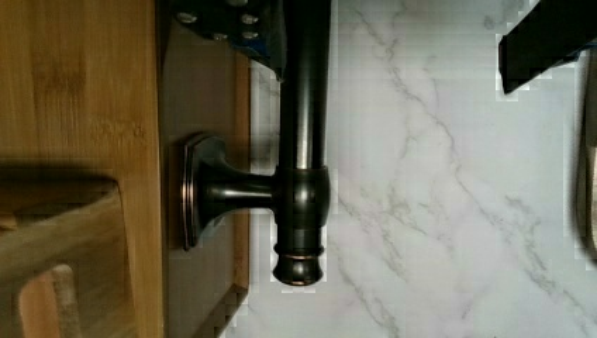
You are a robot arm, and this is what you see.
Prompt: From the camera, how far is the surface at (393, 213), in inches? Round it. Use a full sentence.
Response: The surface at (393, 213) lies at roughly 11in from the camera.

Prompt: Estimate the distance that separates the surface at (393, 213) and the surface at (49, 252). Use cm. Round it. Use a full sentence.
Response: The surface at (393, 213) and the surface at (49, 252) are 20cm apart.

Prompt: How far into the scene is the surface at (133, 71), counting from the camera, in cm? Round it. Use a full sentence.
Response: The estimated depth of the surface at (133, 71) from the camera is 15cm.

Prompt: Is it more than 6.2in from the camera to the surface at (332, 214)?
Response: yes

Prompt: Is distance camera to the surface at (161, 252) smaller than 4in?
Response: no

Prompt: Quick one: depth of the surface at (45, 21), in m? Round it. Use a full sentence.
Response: The surface at (45, 21) is at a depth of 0.15m.

